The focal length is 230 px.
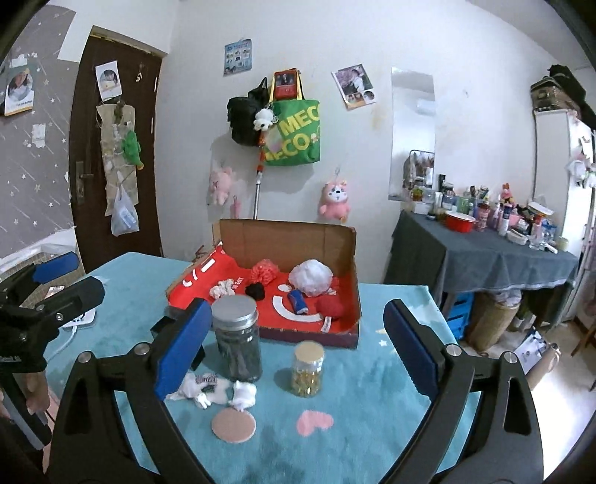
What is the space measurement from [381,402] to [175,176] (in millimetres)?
1820

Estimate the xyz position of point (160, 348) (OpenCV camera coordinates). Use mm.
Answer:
(-50, 41, 67)

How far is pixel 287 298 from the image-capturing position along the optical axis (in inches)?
19.52

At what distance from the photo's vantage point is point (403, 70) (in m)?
1.051

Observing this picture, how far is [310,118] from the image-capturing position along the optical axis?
3.653 feet

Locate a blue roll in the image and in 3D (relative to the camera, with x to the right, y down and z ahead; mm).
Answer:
[297, 301], at (3, 129, 457)

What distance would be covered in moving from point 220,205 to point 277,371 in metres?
1.421

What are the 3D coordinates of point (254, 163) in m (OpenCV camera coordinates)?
(-0.268, -0.482, 1.425)

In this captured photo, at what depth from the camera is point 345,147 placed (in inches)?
51.03

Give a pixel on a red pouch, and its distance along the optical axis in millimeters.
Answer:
(330, 307), 421 millimeters

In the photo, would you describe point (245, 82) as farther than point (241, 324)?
Yes

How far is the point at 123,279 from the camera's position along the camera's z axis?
0.512 m

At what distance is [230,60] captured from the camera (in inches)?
47.53

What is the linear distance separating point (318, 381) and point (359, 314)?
4.87 inches

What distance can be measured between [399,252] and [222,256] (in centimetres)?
106.1

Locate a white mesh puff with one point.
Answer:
[312,277]

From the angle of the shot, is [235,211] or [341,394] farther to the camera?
[235,211]

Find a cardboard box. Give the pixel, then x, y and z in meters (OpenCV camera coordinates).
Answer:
[352,261], at (0.131, 0.054, 0.521)

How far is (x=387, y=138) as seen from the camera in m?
1.227

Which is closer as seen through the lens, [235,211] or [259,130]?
[259,130]

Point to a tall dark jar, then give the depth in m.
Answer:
(237, 341), 0.246 m

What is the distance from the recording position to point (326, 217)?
136.1 centimetres
